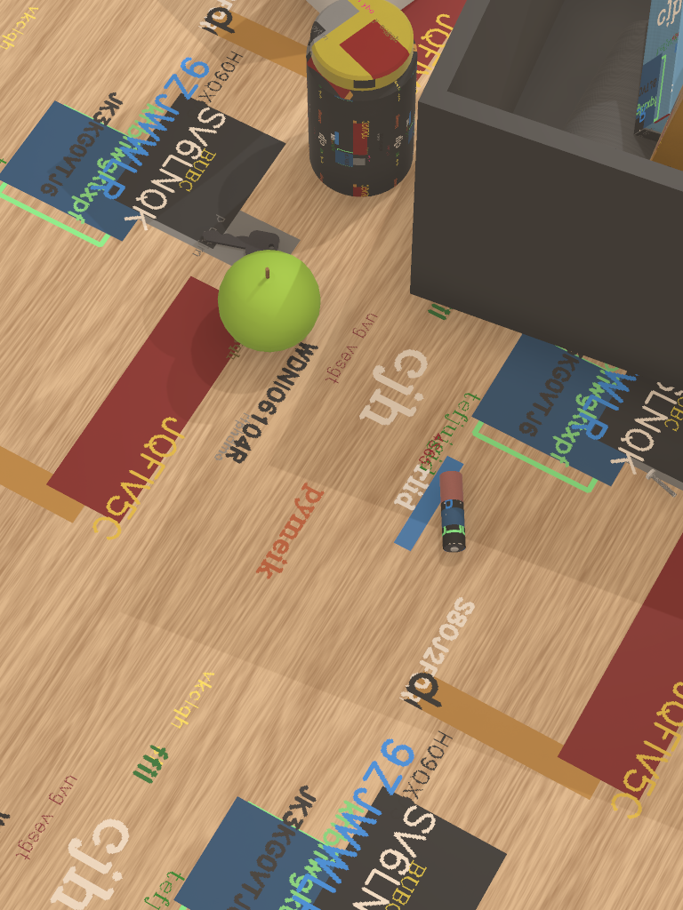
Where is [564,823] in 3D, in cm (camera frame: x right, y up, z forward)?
(13.1, -21.7, 140.3)

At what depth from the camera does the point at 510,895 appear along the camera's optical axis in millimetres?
1385

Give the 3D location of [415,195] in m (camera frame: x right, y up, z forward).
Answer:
(0.045, 0.158, 1.454)

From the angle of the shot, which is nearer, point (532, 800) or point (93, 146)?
point (532, 800)

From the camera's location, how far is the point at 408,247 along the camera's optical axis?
1.58 metres

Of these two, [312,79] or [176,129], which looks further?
[176,129]

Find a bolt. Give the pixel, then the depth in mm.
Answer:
(659, 482), 1496 mm

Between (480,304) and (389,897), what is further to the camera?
(480,304)

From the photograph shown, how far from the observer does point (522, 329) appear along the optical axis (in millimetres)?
1543

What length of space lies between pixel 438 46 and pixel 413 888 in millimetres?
595

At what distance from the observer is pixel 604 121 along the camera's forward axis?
1524mm

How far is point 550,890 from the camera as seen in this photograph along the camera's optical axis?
1.39 meters

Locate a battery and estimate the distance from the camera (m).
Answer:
[452,511], 1.477 m

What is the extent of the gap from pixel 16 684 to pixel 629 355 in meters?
0.44

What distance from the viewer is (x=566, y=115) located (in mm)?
1618

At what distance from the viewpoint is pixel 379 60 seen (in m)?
1.48

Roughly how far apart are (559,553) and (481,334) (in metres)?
0.16

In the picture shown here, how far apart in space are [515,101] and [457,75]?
23.9 centimetres

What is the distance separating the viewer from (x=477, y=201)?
1.43 metres
